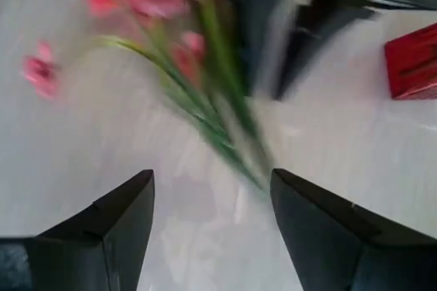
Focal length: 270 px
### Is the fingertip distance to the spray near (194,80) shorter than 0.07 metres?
no

